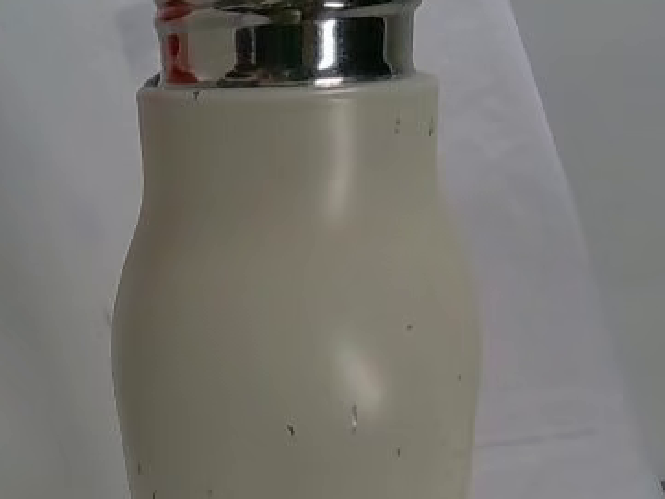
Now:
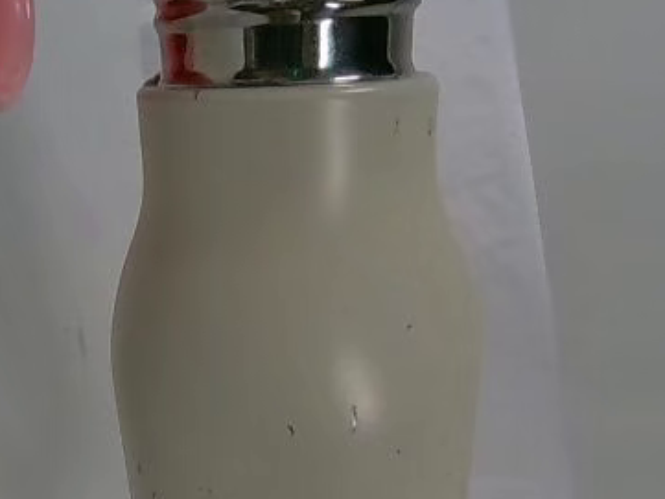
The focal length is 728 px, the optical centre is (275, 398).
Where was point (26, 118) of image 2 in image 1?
[18, 117]
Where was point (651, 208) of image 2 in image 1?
out of view
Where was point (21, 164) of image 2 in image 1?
[20, 161]
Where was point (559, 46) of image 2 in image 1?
out of view
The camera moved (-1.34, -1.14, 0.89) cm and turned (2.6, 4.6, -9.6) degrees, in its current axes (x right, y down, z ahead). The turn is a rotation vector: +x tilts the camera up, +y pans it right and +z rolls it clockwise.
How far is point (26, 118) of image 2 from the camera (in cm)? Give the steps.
Match in image 1: (18, 117)
Lens distortion: small
Corrected for the turn = (18, 117) rotated by (-2.6, -4.6, 9.6) degrees = (5, 103)
Shift in x = 5 - 26 = -21 px
Pixels from centre = 5 - 275 = -270 px
Depth = (focal length * move right - pixels from centre * move ahead) / shift = (728 * (-1.34) - (-270) * 0.89) / (-21) = (-975.52 - (-240.3)) / (-21) = -735.22 / (-21) = 35.0 cm
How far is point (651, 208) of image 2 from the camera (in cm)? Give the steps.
Match in image 1: out of view, so can't triangulate
Depth: about 67.1 cm
